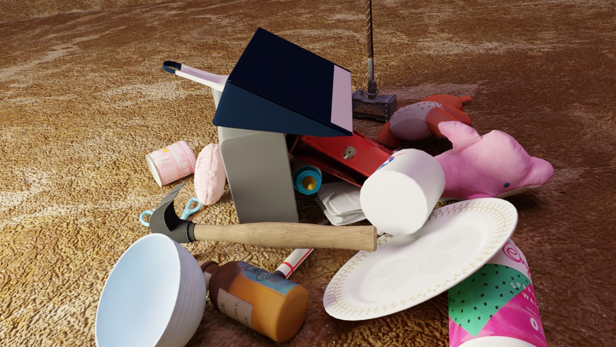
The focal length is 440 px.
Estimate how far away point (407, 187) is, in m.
0.565
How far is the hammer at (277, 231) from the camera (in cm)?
59.2
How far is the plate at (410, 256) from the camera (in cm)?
51.6
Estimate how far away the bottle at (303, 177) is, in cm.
71.9
